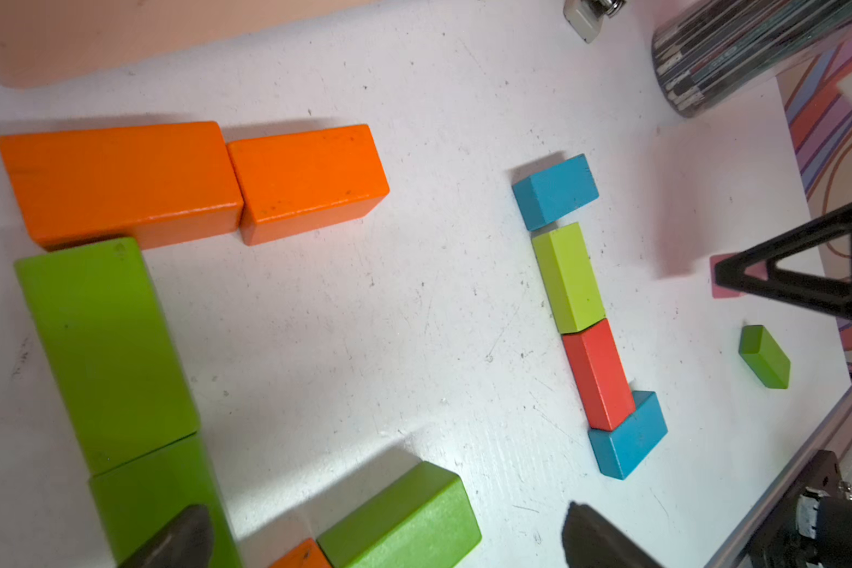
measured fingertip distance to the orange block at 143,182 (cm): 11.8
shift to point the gripper at the green block at 398,544 (cm; use signs: + is left and down): [-0.6, 4.5]
the blue block at 623,446 left or right of hand: right
depth at the blue block at 623,446 (cm): 22.7
the green block at 398,544 ahead of fingertips along the gripper's pointing direction (cm): 2.5
